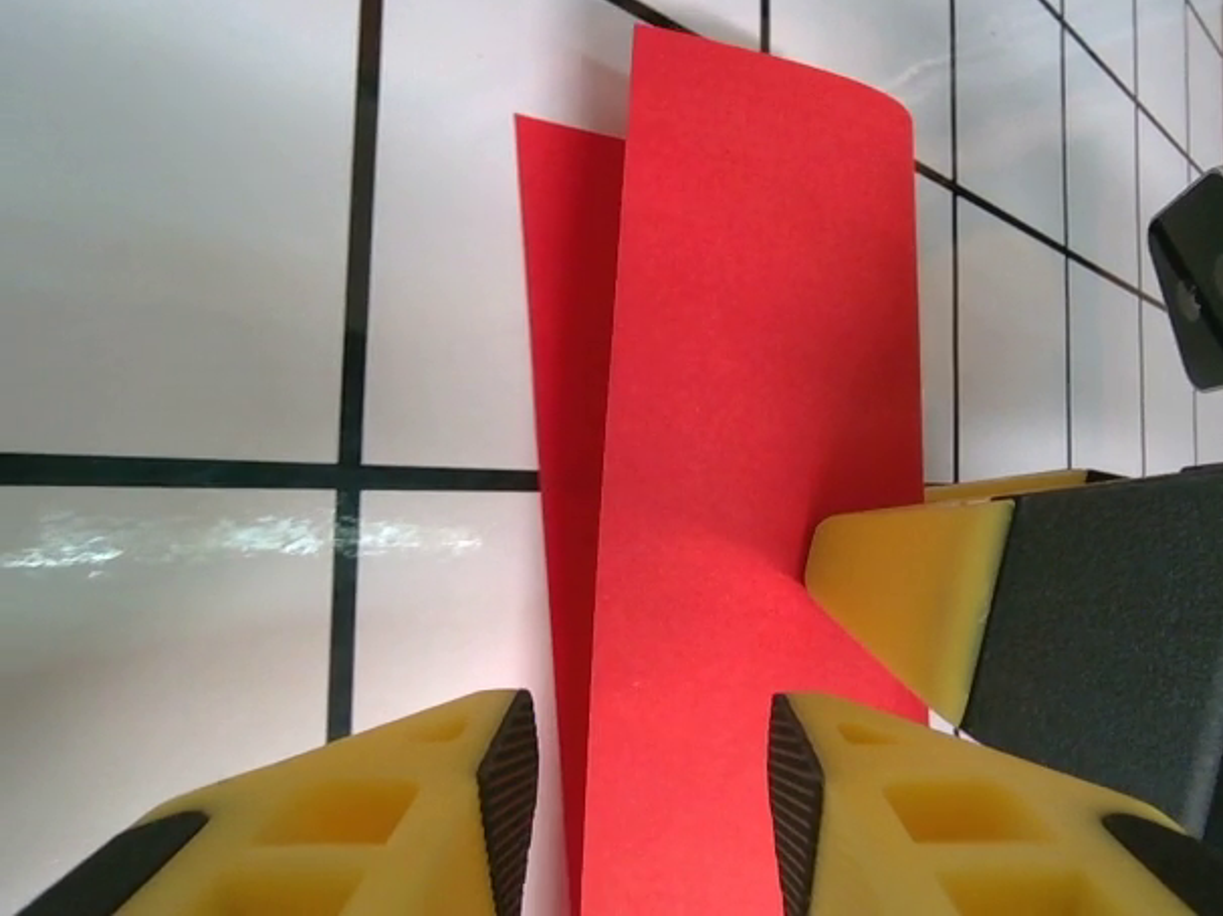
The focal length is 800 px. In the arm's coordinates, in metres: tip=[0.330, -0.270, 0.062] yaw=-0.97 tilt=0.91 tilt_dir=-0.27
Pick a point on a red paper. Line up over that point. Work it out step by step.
Red paper: at (763, 410)
Where the gripper would land: (429, 661)
Offset right in the picture ≈ 0.050 m
Offset up in the picture ≈ 0.043 m
Picture right, in the arm's axes = (cos(yaw), sin(yaw)) = (cos(-0.97), sin(-0.97)) = (0.565, -0.825)
Picture up, in the arm's axes = (-sin(yaw), cos(yaw)) = (0.825, 0.565)
Move = offset right * picture right + offset up * picture up = 0.050 * (0.565, -0.825) + 0.043 * (0.825, 0.565) = (0.064, -0.017) m
New position = tip + move = (0.330, -0.270) + (0.064, -0.017) = (0.394, -0.287) m
Distance to move = sqrt(0.064^2 + (-0.017)^2) = 0.066 m
Lined up already (within 0.02 m)? 0.066 >= 0.02, so no
